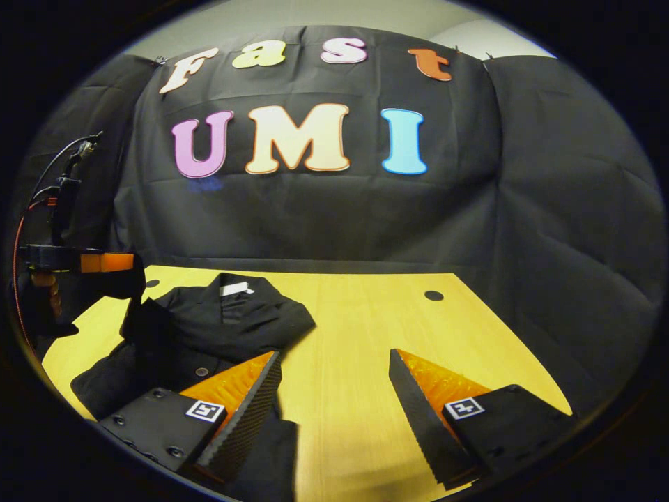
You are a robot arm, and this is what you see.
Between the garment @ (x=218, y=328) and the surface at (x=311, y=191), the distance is 23.3 inches.
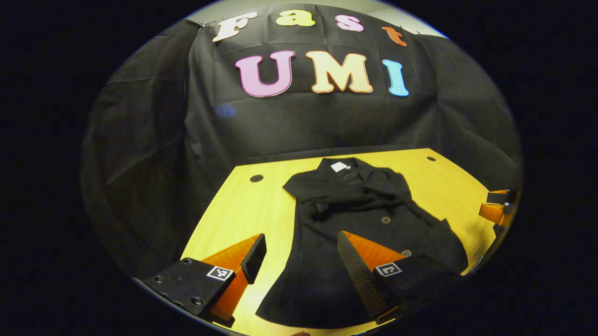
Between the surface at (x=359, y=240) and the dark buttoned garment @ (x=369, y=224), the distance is 7.6 inches.
